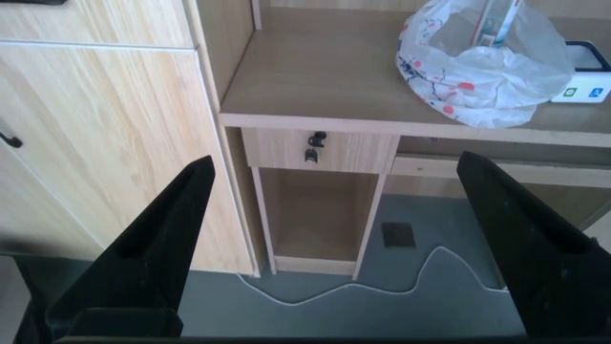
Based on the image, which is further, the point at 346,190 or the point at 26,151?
the point at 346,190

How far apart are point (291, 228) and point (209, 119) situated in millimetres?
572

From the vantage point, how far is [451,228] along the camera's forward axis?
1169 mm

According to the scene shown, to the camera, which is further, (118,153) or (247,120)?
(118,153)

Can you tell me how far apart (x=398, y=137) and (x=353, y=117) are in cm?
9.8

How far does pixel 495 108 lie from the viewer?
51.6 centimetres

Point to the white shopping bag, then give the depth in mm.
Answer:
(482, 62), 504 mm

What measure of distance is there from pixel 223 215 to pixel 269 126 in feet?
1.005

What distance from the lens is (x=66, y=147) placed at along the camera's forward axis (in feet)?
2.084

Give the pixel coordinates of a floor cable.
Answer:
(418, 278)

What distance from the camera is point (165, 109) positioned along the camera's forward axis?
542 mm

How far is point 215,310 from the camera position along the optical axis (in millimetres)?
994

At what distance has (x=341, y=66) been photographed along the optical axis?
0.641 m

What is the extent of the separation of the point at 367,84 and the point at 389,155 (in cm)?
14.1

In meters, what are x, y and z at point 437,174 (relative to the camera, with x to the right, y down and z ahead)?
(0.268, -0.007, 0.634)

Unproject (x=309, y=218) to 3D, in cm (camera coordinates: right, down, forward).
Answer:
(2.0, 13.5, 106.9)

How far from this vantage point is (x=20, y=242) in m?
0.988

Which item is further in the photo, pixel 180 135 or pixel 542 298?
pixel 180 135

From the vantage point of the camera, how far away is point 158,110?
1.787 feet
